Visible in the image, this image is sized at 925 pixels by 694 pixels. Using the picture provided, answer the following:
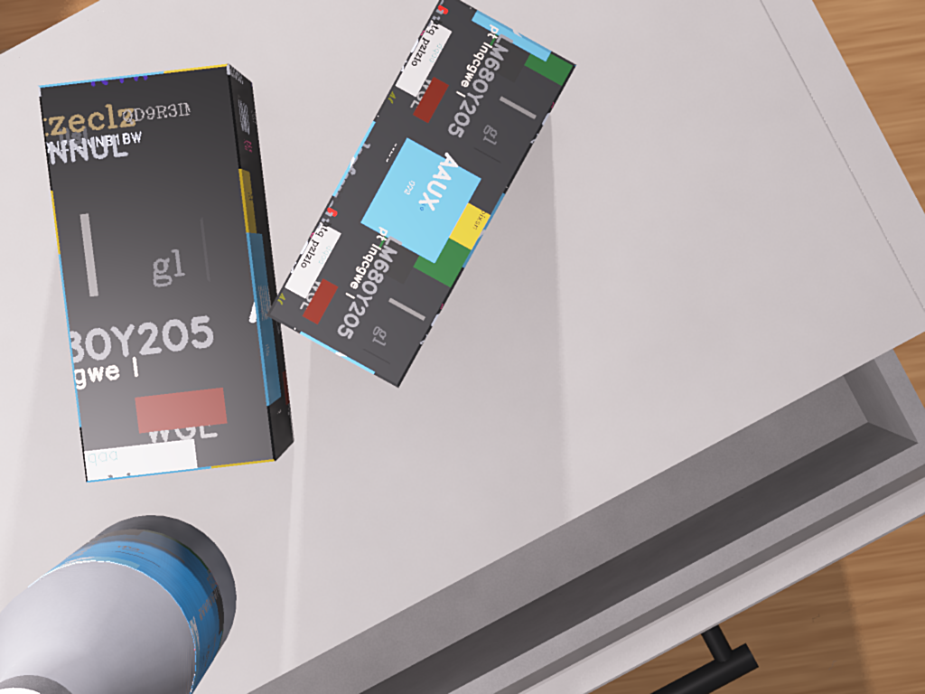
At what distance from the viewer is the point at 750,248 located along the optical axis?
0.76 m

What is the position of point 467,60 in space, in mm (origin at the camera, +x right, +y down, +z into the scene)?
(1, -77, 575)

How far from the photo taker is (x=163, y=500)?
759 mm

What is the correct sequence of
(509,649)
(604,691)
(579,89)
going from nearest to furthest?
(579,89)
(509,649)
(604,691)

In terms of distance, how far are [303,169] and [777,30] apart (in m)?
0.17

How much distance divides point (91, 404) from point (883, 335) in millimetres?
278

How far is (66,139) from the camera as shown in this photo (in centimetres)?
67.9

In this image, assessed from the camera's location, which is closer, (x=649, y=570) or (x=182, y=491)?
(x=182, y=491)

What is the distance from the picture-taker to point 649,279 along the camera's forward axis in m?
0.76

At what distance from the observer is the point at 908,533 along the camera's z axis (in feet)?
3.98

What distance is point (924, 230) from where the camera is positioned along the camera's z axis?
0.75 metres

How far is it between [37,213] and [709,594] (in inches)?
10.90

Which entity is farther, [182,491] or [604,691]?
[604,691]

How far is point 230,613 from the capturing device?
74.3cm

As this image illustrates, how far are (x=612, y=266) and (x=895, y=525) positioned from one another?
0.14 metres

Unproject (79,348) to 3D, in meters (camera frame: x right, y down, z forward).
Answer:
(-0.122, 0.000, 0.681)

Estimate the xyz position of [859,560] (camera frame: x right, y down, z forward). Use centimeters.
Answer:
(22.5, 12.1, 121.4)

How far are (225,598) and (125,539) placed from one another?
51 mm

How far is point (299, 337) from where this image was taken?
0.76m

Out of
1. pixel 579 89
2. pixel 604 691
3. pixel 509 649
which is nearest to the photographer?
pixel 579 89

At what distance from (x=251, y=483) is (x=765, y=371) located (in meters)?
0.19

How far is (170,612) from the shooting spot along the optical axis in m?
0.63
